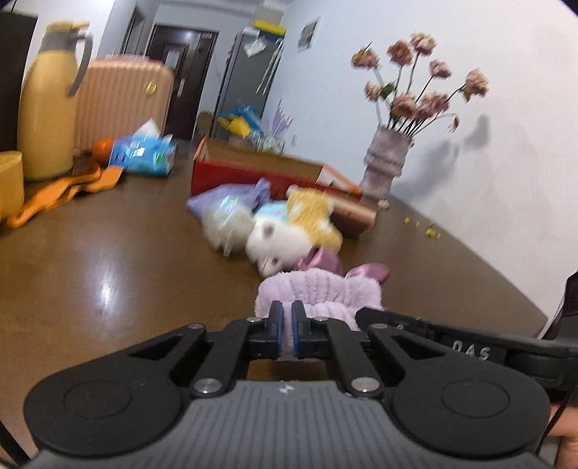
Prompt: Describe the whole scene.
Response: A black gripper reaches over a brown tabletop toward a pale, rounded, soft-looking item. Behind it are a cluster of colorful soft-looking items, a box with red sides and a vase of dried-looking pinkish flowers. More objects, including a yellowish pitcher and a blue packet, sit toward the left against a pale background.

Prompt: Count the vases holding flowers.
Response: One

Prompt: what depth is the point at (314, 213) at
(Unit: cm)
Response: Depth: 33.5 centimetres.

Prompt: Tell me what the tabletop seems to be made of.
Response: Wood or a wood-look laminate

